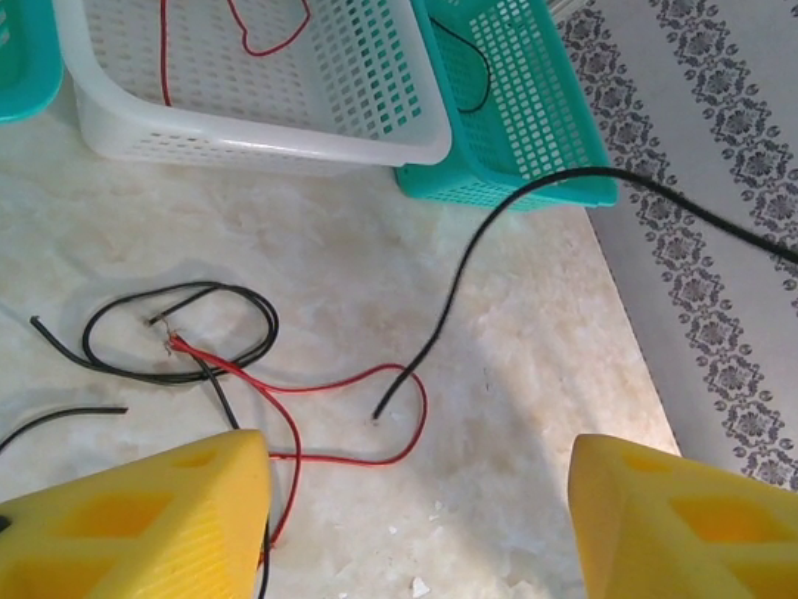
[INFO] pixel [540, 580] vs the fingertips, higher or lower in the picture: lower
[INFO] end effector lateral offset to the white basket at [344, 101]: left 6 cm
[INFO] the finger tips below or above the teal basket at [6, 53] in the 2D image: below
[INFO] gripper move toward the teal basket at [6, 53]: left 18 cm / up 4 cm / forward 19 cm
